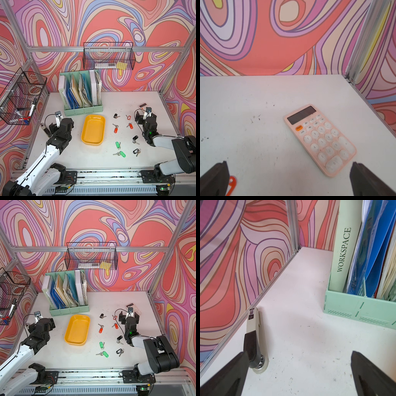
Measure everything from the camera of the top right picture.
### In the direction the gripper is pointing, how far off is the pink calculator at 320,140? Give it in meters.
0.135 meters forward.

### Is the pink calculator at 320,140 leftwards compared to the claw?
no

